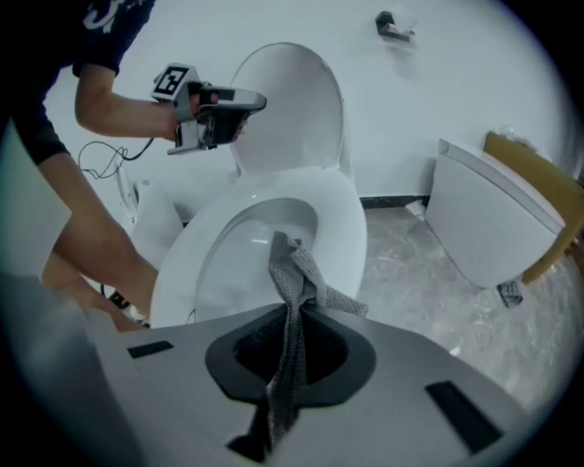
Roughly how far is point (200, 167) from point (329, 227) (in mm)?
977

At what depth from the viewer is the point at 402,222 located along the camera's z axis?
2.381ft

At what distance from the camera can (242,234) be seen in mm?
416

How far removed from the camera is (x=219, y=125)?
193mm

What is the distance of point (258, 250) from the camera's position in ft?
1.461

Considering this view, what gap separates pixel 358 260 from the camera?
145 millimetres

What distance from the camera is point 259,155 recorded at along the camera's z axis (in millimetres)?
397

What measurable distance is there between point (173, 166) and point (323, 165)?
1.042 metres

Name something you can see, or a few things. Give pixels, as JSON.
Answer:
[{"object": "plain white wall", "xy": [456, 92]}, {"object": "small black wall bracket", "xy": [383, 23]}, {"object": "spare white toilet", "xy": [493, 224]}]

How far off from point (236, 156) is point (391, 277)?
755 millimetres

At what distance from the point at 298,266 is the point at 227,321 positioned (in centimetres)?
6.4

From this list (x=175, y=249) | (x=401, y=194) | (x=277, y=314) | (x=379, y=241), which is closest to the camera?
(x=277, y=314)

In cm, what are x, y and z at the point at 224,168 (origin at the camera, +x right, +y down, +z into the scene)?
(-45.2, -42.1, 77.6)

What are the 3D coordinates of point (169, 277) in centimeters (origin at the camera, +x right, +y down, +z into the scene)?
(-20.5, 7.1, 17.4)

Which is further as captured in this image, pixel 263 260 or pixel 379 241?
pixel 379 241

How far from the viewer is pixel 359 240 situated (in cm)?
16.0

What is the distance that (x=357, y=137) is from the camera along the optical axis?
1.984ft

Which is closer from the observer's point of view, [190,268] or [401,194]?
[190,268]
